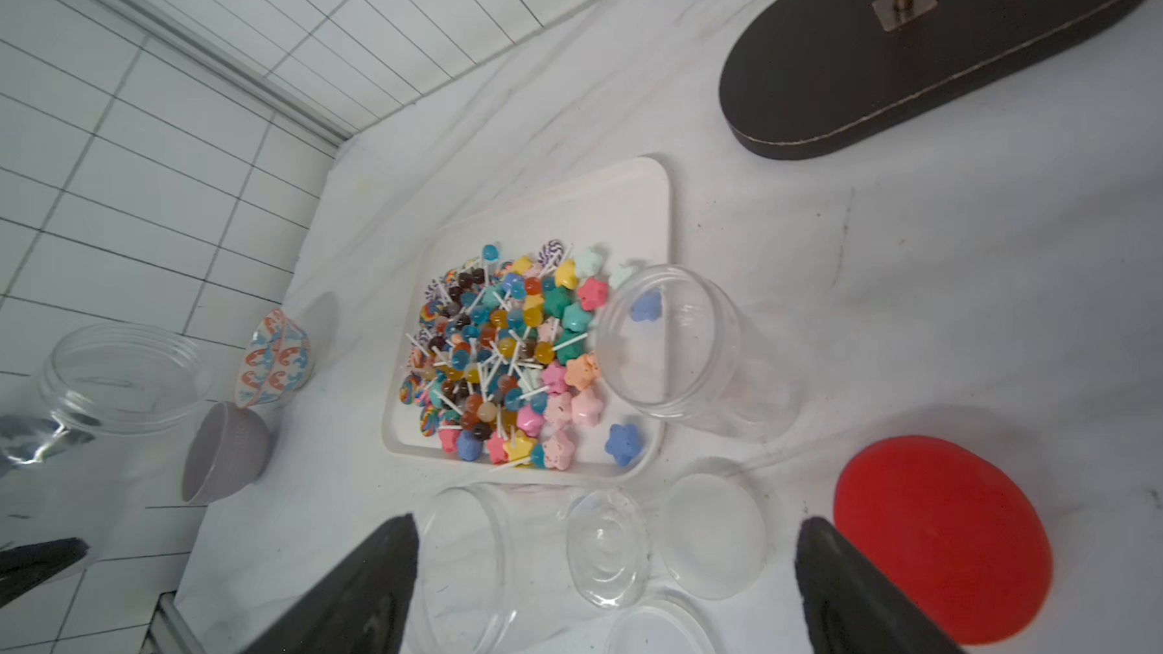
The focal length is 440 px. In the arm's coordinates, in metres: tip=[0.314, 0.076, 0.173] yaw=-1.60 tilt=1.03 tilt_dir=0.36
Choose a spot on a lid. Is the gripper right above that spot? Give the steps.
Lid: at (658, 645)
Where the gripper would land: (779, 532)
Gap right in the picture ≈ -0.072 m
Gap up in the picture ≈ -0.051 m
Picture right, in the arm's axes = (cos(yaw), sin(yaw)) = (cos(-1.60), sin(-1.60)) = (-0.029, -1.000)
Picture up, in the arm's axes = (-sin(yaw), cos(yaw)) = (1.000, -0.029)
Move = gap right × picture right + gap up × picture up = -0.072 × (-0.029, -1.000) + (-0.051) × (1.000, -0.029) = (-0.049, 0.073) m
Target = tip + move = (0.314, 0.076) + (-0.049, 0.073) = (0.265, 0.149) m
Distance to move = √((-0.049)² + 0.073²) = 0.088 m
Lined up (within 0.02 m)? 0.088 ≥ 0.02, so no
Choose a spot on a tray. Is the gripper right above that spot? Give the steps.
Tray: at (607, 210)
Where the gripper would land: (779, 532)
Gap right in the picture ≈ -0.099 m
Gap up in the picture ≈ 0.218 m
Picture right, in the arm's axes = (cos(yaw), sin(yaw)) = (cos(-1.60), sin(-1.60)) = (-0.029, -1.000)
Picture up, in the arm's axes = (-sin(yaw), cos(yaw)) = (1.000, -0.029)
Move = gap right × picture right + gap up × picture up = -0.099 × (-0.029, -1.000) + 0.218 × (1.000, -0.029) = (0.221, 0.093) m
Target = tip + move = (0.314, 0.076) + (0.221, 0.093) = (0.535, 0.169) m
Distance to move = √(0.221² + 0.093²) = 0.240 m
Lined up (within 0.02 m)? 0.240 ≥ 0.02, so no
